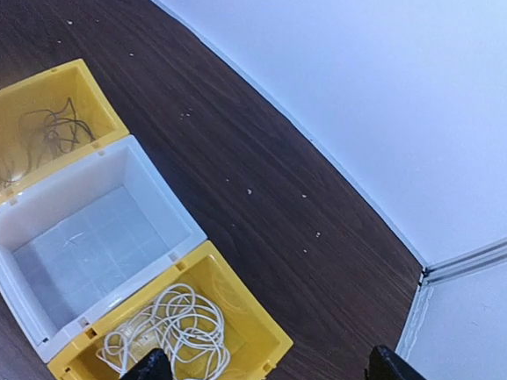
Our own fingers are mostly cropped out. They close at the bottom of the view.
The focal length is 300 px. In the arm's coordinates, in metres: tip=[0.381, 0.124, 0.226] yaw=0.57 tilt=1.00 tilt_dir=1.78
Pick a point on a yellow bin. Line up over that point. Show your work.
Yellow bin: pixel (256, 340)
Going straight down, the gripper lands at: (167, 354)
Offset right in the picture ≈ 0.076 m
Offset up in the picture ≈ 0.018 m
Picture right, in the arm's axes = (cos(yaw), sin(yaw)) = (cos(0.57), sin(0.57)) = (0.842, 0.540)
Picture up, in the arm's axes = (-sin(yaw), cos(yaw)) = (-0.540, 0.842)
Move = offset right · picture right + offset up · picture up = 0.076 · (0.842, 0.540) + 0.018 · (-0.540, 0.842) = (0.054, 0.056) m
Goal = tip + move = (0.381, 0.124) + (0.054, 0.056) = (0.435, 0.180) m
Distance to move = √(0.054² + 0.056²) = 0.078 m
Lined up already (within 0.02 m)? 0.078 ≥ 0.02, so no
